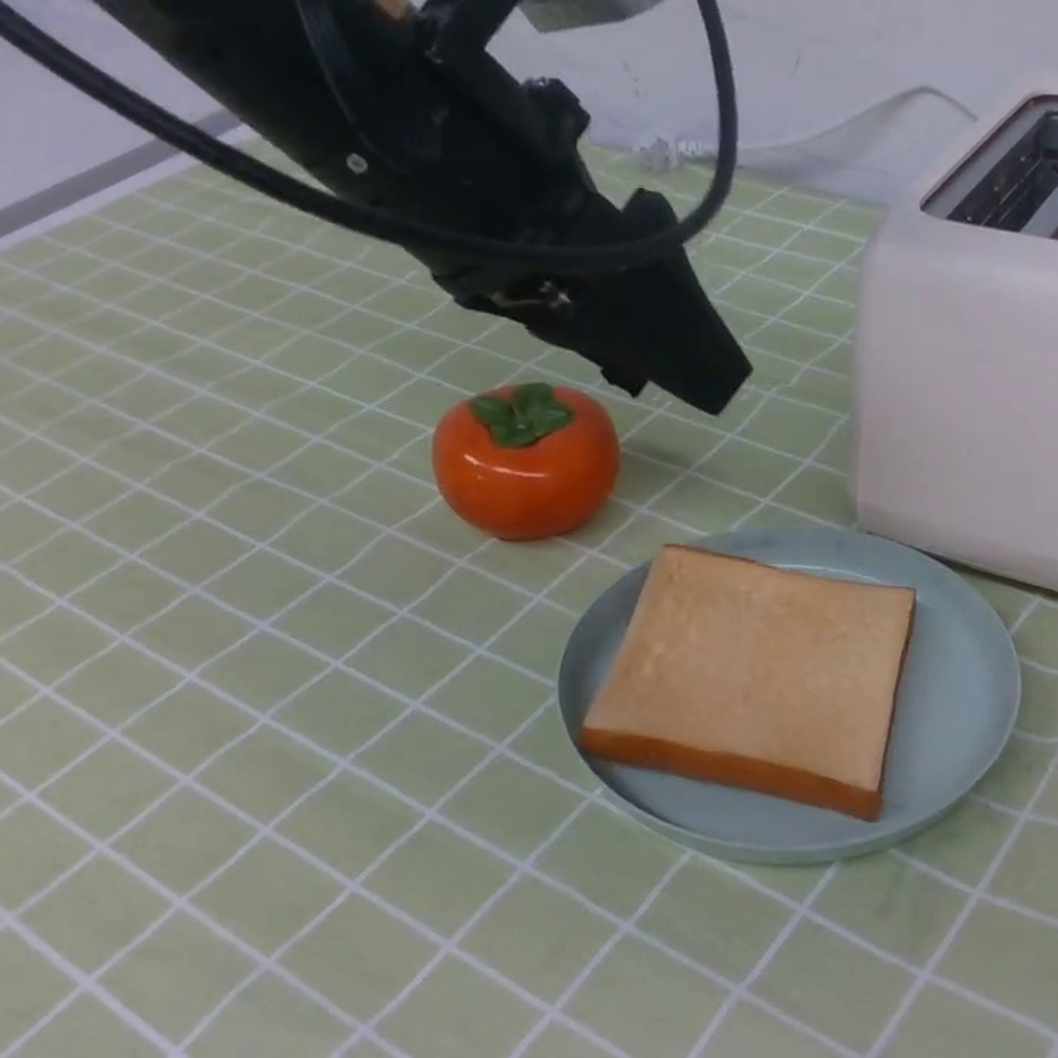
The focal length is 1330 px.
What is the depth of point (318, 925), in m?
0.487
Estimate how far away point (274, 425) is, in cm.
76.0
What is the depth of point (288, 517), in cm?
69.0
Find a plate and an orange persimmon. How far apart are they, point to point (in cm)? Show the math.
Plate: at (955, 707), depth: about 54.5 cm
Orange persimmon: at (525, 445), depth: about 62.7 cm
Gap in the image plane: about 22.0 cm
Depth gap = 62.7 - 54.5 = 8.2 cm
Total distance = sqrt(gap in the image plane^2 + depth gap^2) = sqrt(22.0^2 + 8.2^2) = 23.5 cm
